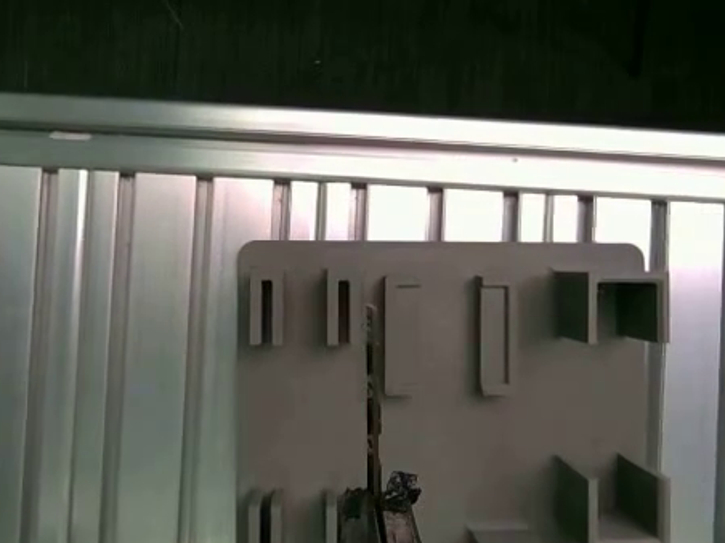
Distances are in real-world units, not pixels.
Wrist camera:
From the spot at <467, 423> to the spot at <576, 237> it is 11.2 centimetres.
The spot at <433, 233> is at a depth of 32.8 centimetres.
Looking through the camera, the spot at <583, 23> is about 115.1 centimetres away.
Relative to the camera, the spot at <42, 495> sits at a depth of 31.6 centimetres.
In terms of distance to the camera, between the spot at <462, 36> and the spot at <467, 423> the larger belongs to the spot at <462, 36>.
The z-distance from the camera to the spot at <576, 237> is 33.5 centimetres.
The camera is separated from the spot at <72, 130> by 31.5 centimetres.
